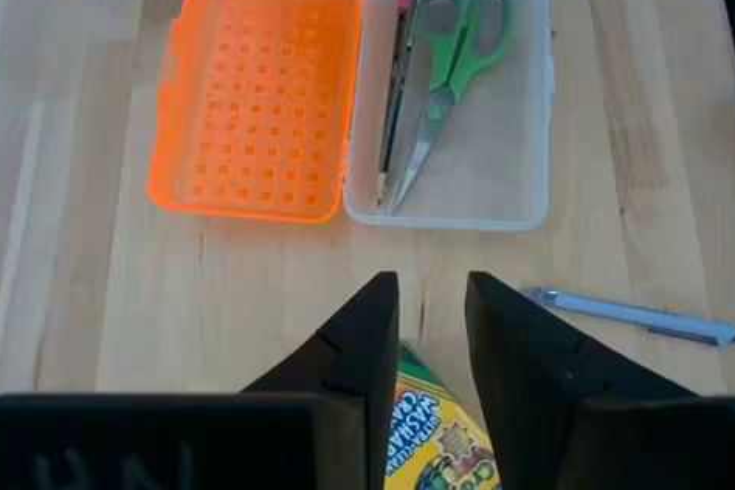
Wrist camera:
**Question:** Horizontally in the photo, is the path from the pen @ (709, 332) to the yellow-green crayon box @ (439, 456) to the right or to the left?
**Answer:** left

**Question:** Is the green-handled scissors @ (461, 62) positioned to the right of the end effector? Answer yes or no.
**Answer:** Yes.

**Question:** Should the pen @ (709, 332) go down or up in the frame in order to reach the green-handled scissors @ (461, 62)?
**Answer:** up

